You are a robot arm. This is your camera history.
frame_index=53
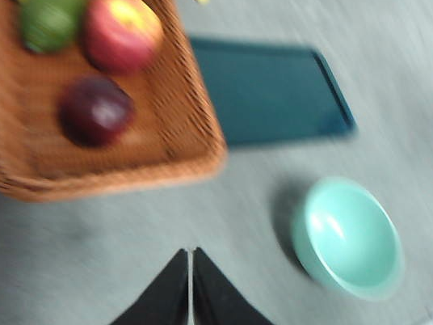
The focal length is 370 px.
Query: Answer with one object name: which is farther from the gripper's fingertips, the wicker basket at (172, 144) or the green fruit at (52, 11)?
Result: the green fruit
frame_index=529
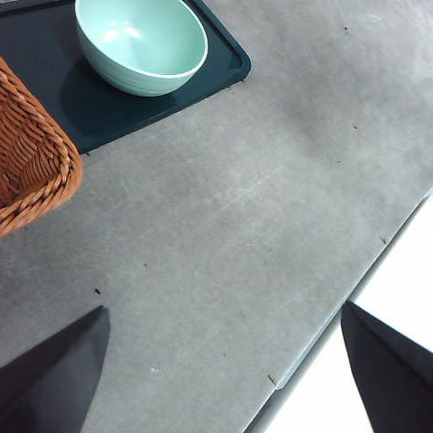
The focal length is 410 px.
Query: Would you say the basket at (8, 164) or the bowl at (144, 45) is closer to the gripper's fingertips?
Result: the basket
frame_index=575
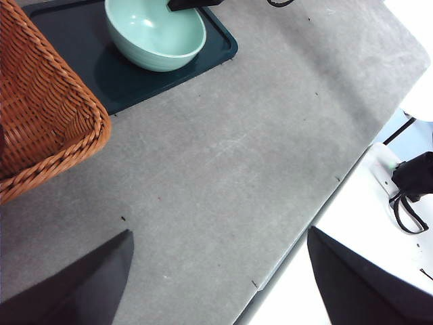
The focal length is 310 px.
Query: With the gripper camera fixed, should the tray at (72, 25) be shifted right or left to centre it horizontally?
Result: right
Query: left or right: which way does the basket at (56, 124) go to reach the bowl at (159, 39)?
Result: right
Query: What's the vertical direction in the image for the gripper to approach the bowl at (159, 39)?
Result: up
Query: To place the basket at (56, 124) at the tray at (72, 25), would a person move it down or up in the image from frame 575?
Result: up
